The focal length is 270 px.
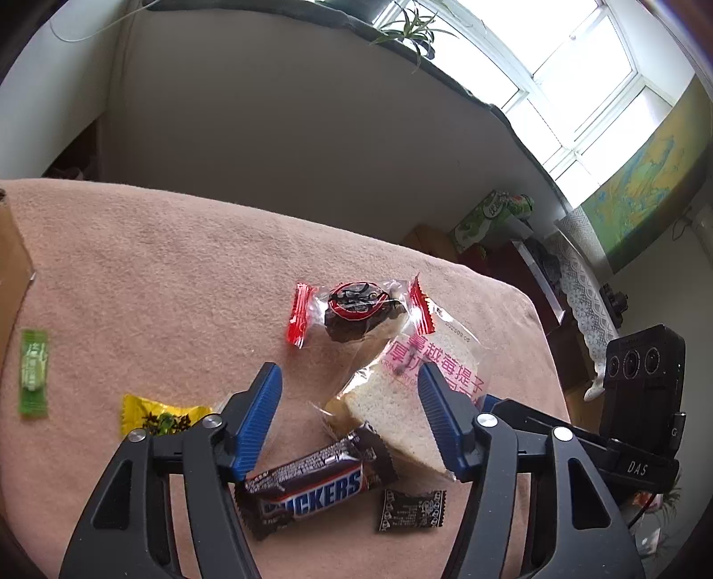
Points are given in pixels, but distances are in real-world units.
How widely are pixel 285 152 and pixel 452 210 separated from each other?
1.797 ft

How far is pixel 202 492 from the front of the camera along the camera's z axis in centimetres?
4.6

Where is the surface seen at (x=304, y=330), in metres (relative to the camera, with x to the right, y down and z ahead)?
(-0.028, 0.020, 0.159)

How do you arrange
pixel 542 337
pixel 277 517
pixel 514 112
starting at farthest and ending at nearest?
pixel 514 112
pixel 542 337
pixel 277 517

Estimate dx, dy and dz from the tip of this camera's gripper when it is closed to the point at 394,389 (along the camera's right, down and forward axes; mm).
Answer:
(23, 15, 10)

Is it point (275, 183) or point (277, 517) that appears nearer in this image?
point (277, 517)

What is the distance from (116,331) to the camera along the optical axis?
106 millimetres

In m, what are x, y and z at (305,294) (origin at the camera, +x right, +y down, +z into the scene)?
(-0.031, -0.002, 0.181)

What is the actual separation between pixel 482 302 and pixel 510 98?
5.249 ft

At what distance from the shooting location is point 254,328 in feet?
0.50

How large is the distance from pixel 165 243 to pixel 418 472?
0.677ft

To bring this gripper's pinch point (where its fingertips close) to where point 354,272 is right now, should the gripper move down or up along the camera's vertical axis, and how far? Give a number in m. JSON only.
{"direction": "up", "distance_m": 0.054}

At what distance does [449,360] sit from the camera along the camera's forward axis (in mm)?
162

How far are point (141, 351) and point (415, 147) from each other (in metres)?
0.69

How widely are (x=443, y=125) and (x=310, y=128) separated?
31.8cm

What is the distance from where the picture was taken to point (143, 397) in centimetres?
9.9

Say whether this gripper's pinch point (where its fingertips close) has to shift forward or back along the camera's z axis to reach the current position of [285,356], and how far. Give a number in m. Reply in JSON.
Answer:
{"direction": "forward", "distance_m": 0.023}

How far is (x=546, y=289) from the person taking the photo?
2.548 ft

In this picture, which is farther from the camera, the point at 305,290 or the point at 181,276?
the point at 305,290

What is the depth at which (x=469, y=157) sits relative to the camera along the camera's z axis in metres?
0.64

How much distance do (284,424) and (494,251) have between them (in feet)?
2.72

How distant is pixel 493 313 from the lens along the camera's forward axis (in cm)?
30.3

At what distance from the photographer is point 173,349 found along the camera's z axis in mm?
121

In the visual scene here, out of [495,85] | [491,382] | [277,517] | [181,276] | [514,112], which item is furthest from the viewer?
[514,112]

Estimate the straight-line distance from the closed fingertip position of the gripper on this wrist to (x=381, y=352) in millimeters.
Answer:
28

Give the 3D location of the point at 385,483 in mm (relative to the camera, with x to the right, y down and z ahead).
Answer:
(18, 98, 119)

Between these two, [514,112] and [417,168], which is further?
[514,112]
